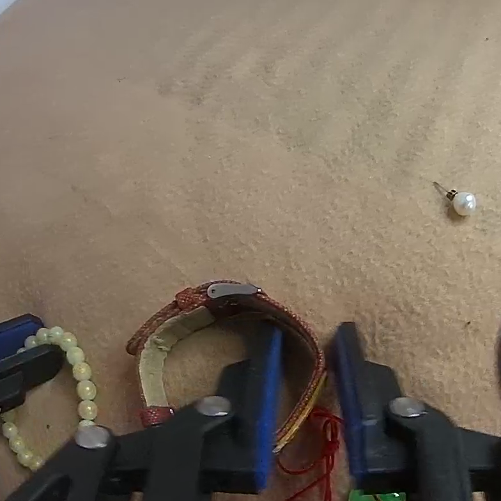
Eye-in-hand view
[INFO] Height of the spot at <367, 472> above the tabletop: 5.0 cm
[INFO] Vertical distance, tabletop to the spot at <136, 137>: 0.0 cm
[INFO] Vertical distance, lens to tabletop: 12.9 cm
